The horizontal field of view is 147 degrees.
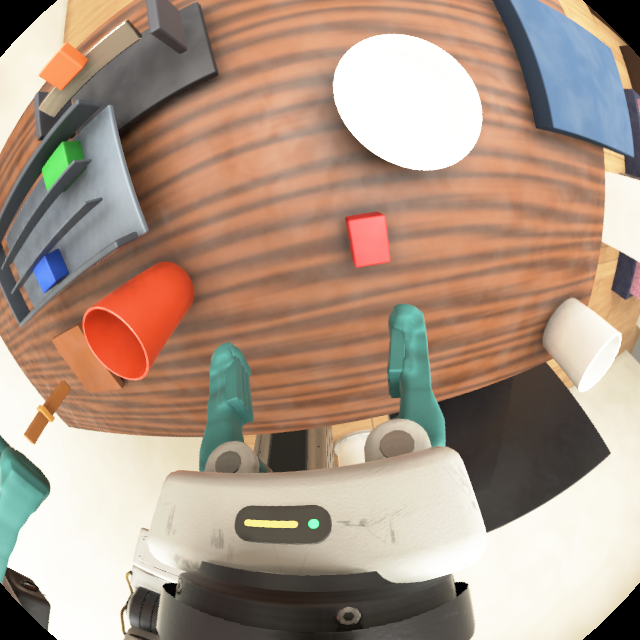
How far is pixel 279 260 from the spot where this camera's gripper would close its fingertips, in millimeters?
116

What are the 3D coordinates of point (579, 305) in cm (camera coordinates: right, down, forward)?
(36.2, -2.0, 21.2)

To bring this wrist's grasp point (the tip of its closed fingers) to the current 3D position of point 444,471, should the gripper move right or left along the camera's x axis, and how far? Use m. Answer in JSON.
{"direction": "right", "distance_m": 0.026}

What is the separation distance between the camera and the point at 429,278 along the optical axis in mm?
225

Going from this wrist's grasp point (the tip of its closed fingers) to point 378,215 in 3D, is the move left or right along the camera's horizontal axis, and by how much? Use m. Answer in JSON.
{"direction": "right", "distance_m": 0.047}

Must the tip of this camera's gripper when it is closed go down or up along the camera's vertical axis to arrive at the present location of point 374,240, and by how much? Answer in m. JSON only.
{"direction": "up", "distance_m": 0.072}

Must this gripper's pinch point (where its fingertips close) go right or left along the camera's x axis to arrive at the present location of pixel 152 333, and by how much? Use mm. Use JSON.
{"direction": "left", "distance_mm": 117}

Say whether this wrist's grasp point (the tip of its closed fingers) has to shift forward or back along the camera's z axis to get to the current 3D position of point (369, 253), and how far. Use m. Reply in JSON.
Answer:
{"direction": "forward", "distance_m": 0.068}

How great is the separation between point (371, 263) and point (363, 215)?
0.129ft

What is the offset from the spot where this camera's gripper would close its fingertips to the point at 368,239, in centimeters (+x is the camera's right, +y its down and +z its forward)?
(4.0, -7.3, 6.1)

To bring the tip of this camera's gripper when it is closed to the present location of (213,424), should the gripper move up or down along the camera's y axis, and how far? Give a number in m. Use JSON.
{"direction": "down", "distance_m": 0.028}

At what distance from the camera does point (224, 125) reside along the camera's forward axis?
14.9 cm

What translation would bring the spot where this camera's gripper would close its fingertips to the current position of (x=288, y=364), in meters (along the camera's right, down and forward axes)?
(-0.033, 0.040, 0.156)

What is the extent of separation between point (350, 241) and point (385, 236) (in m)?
0.028

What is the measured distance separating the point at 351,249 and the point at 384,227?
33 millimetres

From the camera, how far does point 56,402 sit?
0.191 metres

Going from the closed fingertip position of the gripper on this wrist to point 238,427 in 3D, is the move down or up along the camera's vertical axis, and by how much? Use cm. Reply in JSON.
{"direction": "down", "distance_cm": 3.2}

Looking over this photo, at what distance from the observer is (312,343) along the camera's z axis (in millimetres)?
263

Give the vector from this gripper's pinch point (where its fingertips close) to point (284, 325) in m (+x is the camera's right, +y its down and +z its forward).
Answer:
(-0.033, -0.005, 0.128)

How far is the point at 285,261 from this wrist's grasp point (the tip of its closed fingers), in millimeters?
115
